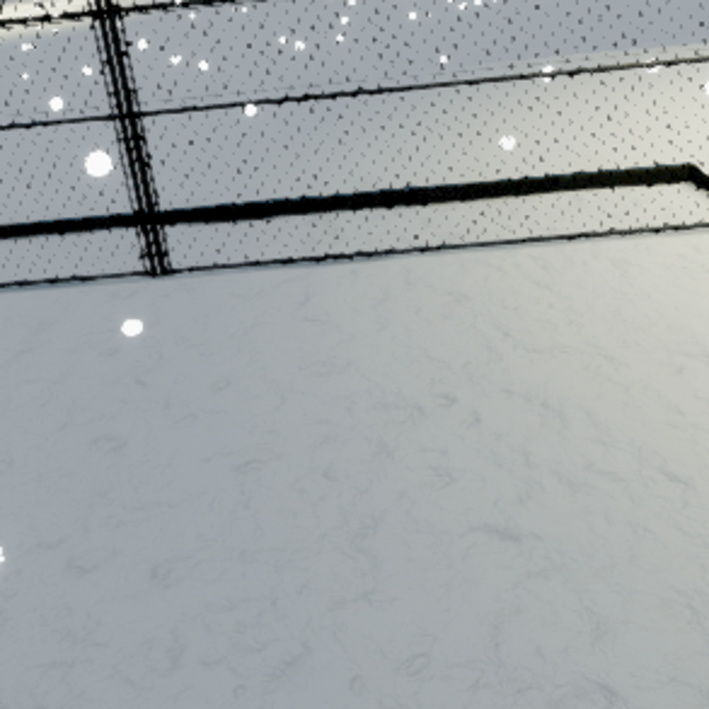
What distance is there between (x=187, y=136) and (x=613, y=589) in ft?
26.5

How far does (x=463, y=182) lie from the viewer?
7.48 m

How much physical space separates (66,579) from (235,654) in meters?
0.97

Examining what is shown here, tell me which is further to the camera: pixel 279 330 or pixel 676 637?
pixel 279 330

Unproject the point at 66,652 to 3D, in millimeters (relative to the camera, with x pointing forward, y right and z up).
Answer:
(3492, -1236, -1232)

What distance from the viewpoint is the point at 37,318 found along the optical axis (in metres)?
6.11

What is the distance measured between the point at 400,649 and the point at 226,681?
0.71 meters

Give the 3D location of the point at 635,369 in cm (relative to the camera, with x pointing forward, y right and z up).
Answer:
(488, 170, -5)

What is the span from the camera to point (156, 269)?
656cm

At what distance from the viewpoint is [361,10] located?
20.6 meters

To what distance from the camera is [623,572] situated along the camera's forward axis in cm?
364

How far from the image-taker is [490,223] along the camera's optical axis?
695cm

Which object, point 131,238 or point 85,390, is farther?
point 131,238

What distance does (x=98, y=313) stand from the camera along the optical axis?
20.0ft

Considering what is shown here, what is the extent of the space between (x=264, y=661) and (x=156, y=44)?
1848 centimetres

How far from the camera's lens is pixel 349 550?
386 centimetres

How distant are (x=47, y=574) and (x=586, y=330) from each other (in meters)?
3.58

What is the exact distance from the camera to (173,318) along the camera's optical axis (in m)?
5.92

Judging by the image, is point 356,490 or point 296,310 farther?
point 296,310

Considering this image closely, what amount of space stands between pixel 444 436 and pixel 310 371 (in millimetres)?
1077

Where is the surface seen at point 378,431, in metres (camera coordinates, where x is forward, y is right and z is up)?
(4.56, 0.13, -0.41)

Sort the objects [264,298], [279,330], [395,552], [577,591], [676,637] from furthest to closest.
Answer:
[264,298] → [279,330] → [395,552] → [577,591] → [676,637]

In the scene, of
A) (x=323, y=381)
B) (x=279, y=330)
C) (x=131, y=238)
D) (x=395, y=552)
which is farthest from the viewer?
(x=131, y=238)
